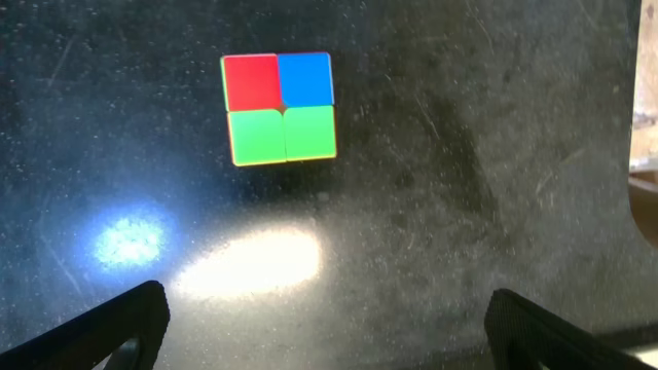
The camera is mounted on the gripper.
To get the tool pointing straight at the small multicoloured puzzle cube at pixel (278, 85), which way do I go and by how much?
Move the gripper 2.5 centimeters left and 4.2 centimeters up.

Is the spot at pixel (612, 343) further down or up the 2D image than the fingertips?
The spot at pixel (612, 343) is further down in the 2D image.

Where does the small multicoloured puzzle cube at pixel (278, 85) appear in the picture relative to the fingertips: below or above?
In the picture, the small multicoloured puzzle cube at pixel (278, 85) is above the fingertips.

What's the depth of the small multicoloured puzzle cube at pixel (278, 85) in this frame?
It's about 15.6 centimeters away.

